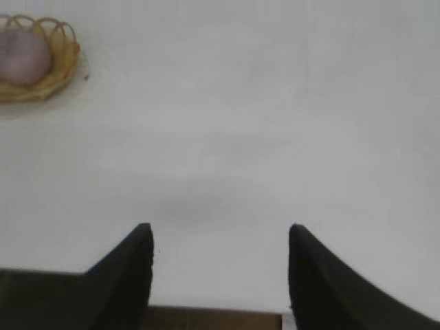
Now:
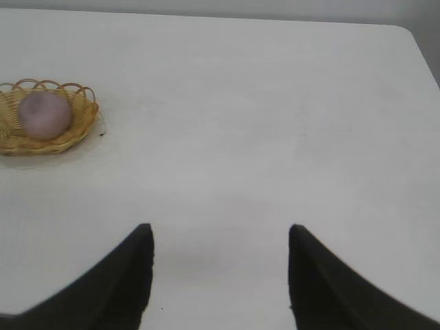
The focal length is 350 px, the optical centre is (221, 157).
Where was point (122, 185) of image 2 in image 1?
[112, 133]
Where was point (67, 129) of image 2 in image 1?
[48, 72]
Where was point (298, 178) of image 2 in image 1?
[296, 122]
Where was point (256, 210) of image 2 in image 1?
[253, 157]
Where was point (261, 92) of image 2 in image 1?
[257, 27]
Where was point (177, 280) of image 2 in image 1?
[174, 229]
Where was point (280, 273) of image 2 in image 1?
[277, 220]
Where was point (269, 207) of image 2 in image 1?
[266, 154]
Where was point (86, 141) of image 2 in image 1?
[70, 85]
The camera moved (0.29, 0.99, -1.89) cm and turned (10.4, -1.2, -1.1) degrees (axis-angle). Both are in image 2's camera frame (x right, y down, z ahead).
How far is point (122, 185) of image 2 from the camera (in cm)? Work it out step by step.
Same point in image 1: (112, 133)
Lens distortion: small
Without the rotation = (112, 133) rotated by (-10.4, 1.2, 1.1) degrees = (120, 195)
Shift in y = 195 - 185 = 10 px
Pixels from centre = 195 - 157 = 38 px
Depth = (focal length * move down - pixels from centre * move ahead) / shift = (350 * 0.99 - 38 * (-1.89)) / 10 = (346.5 - (-71.82)) / 10 = 418.32 / 10 = 41.8 cm
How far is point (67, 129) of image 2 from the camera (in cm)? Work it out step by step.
Same point in image 1: (48, 72)
Lens distortion: small
Without the rotation = (48, 72) rotated by (-10.4, 1.2, 1.1) degrees = (63, 135)
Shift in y = 135 - 129 = 6 px, too small to triangulate
Depth by eye ≈ 46.0 cm
